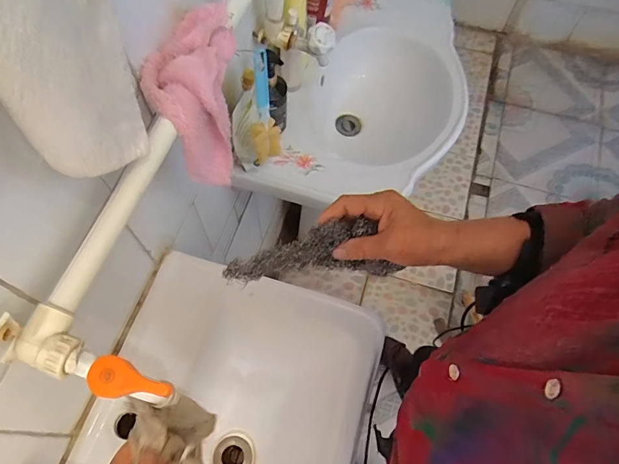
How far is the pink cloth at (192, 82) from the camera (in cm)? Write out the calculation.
Edges: (211, 2), (206, 184)
Actual size ≈ 22.5 cm
Size in the image = √((211 - 206)² + (184 - 2)²) = 182 px
Focal length ≈ 420 px
Depth = focal length × actual size / size in the image = 420 × 22.5 / 182 = 51.9 cm
